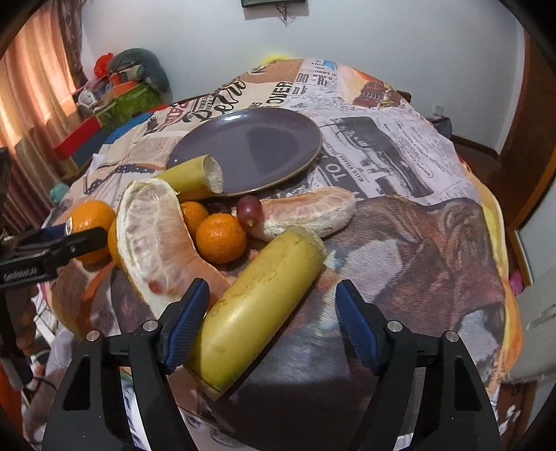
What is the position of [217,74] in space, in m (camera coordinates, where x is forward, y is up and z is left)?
(1.228, 1.139, 0.391)

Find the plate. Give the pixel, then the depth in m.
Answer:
[278, 118], 0.273 m

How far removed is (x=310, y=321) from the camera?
0.12 m

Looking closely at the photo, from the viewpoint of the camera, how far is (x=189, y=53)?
1079 millimetres

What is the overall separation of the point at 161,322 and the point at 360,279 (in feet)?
0.40

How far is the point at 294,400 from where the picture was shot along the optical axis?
0.09 meters

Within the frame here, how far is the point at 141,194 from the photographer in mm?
125

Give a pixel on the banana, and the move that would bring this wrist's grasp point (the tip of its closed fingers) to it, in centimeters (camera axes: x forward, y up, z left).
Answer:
(259, 312), offset (-2.8, -0.4, 0.7)

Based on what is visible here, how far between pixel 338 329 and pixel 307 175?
0.482ft

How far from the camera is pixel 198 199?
0.17m

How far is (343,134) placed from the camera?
0.847ft

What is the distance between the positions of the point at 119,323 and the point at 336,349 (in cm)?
15.6

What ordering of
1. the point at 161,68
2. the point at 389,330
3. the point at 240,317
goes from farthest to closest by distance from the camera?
the point at 161,68 → the point at 240,317 → the point at 389,330

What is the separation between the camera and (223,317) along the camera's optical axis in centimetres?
9.8

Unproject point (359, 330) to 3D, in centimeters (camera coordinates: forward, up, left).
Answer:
(7.7, -4.1, -3.6)

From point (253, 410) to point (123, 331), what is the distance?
110 mm

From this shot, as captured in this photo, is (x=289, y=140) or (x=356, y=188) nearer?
(x=356, y=188)

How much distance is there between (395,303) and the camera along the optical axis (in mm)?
121

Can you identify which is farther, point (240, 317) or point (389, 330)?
point (240, 317)
